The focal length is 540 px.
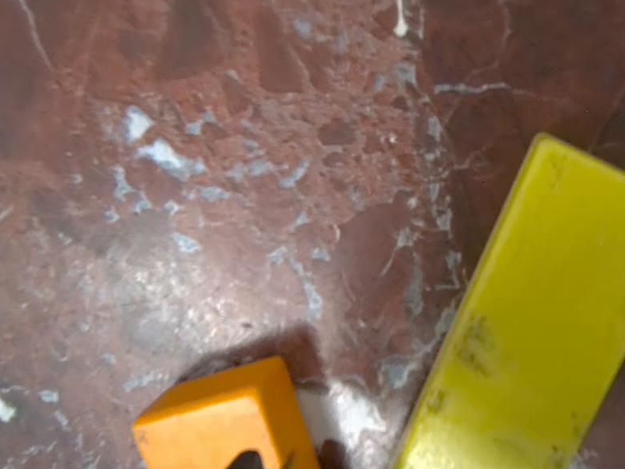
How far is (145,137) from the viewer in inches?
4.92

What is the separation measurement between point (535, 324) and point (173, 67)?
8.6cm

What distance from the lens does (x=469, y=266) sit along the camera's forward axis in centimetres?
10.8

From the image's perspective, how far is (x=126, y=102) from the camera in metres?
0.125

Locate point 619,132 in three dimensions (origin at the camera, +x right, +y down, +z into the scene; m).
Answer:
(0.058, -0.018, 0.092)

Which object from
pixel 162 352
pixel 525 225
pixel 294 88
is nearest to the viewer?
pixel 525 225

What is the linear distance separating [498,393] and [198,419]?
0.059 m

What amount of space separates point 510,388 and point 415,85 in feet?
0.184

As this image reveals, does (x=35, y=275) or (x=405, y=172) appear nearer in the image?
(x=405, y=172)

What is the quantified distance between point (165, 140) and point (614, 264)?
93mm

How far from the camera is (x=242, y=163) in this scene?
0.391ft

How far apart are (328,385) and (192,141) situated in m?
0.056

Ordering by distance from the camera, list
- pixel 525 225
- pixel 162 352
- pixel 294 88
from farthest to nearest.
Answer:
pixel 162 352 > pixel 294 88 > pixel 525 225

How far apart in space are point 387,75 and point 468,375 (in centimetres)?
5.5

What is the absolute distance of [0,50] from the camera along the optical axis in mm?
131

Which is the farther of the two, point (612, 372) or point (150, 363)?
point (150, 363)

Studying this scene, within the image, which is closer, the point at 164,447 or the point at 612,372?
the point at 612,372

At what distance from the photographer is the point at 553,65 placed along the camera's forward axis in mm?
93

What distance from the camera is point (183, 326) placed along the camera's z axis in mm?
133

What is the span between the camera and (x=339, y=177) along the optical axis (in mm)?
113

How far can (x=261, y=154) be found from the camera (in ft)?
0.385

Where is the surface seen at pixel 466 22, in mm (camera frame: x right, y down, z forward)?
(29, -38, 97)

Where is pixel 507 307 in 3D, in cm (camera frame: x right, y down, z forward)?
(3.5, 1.2, 9.4)
